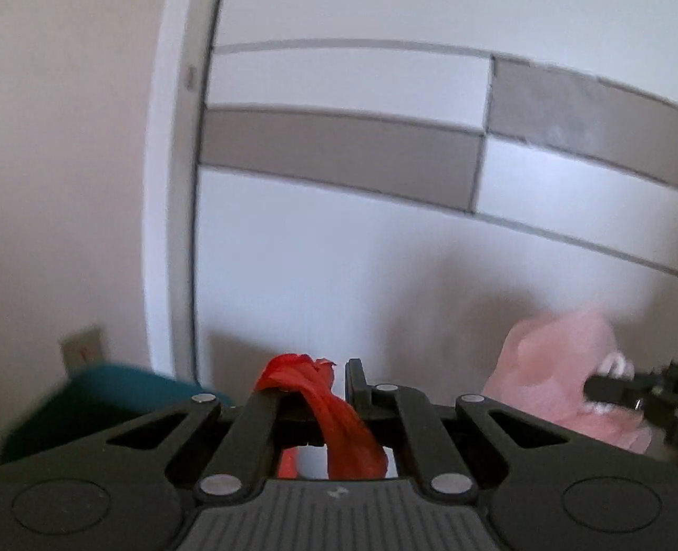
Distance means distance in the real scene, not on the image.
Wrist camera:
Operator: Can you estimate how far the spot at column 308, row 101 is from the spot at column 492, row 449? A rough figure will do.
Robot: 17 inches
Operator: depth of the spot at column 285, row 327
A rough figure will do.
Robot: 21 inches
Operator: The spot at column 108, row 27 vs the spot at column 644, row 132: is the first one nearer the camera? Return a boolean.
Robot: false
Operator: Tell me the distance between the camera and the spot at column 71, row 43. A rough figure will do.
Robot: 12 inches
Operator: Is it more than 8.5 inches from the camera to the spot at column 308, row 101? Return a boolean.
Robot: true
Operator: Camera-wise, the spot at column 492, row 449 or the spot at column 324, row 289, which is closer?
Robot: the spot at column 492, row 449
